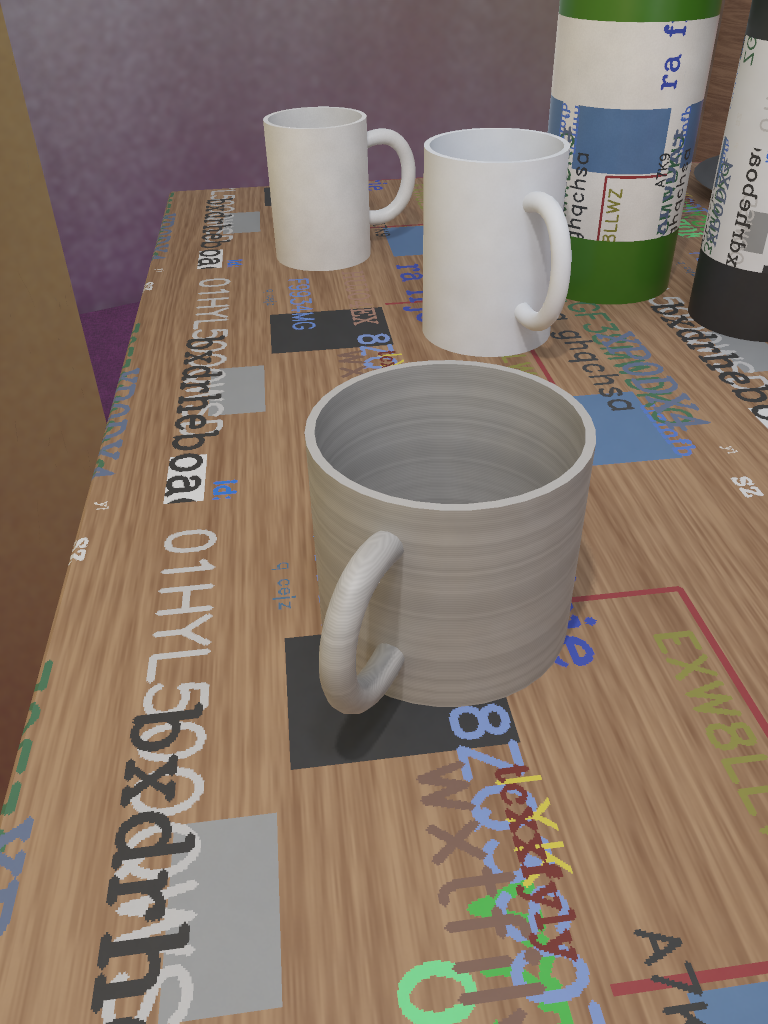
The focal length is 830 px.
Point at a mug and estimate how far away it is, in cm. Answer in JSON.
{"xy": [494, 239], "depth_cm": 43.2}
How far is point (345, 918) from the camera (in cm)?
21.5
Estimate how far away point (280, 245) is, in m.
0.59
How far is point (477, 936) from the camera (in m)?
0.21
